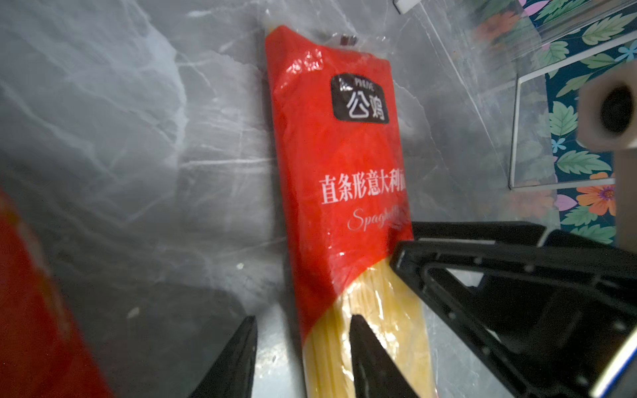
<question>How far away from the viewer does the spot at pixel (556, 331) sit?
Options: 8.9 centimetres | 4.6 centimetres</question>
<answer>8.9 centimetres</answer>
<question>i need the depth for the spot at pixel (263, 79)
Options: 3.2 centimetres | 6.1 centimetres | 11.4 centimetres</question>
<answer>11.4 centimetres</answer>
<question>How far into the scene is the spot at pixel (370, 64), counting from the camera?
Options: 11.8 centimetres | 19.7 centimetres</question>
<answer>11.8 centimetres</answer>
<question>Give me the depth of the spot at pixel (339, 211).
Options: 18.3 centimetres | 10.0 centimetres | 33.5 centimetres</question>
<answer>10.0 centimetres</answer>
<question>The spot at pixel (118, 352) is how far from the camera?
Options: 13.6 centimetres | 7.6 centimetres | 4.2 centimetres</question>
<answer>7.6 centimetres</answer>
